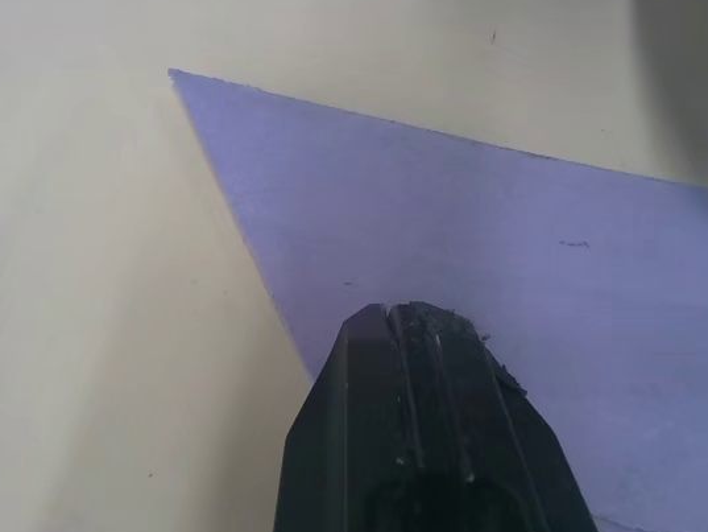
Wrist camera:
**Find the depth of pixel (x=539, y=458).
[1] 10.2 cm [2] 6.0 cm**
2

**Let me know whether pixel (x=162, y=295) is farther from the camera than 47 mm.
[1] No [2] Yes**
2

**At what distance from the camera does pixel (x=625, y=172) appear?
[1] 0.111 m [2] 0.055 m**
1

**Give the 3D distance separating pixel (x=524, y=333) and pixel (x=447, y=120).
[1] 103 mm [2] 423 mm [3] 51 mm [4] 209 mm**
3

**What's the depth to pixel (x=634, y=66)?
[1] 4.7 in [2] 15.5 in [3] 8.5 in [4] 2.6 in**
1

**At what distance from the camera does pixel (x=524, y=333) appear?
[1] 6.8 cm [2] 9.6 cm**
2

